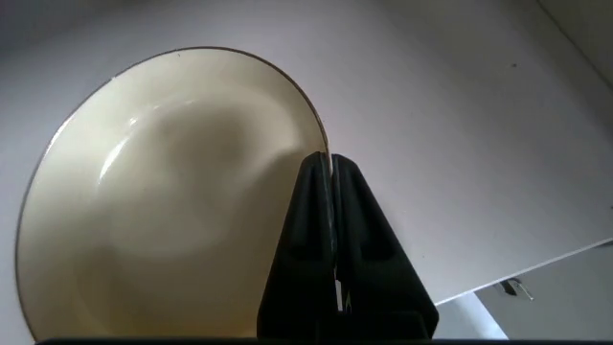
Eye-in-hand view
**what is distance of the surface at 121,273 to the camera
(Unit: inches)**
6.7

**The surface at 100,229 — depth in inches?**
7.0

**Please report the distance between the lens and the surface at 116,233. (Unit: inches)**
7.0

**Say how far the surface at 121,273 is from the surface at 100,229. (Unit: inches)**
1.1

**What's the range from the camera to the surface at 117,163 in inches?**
7.3

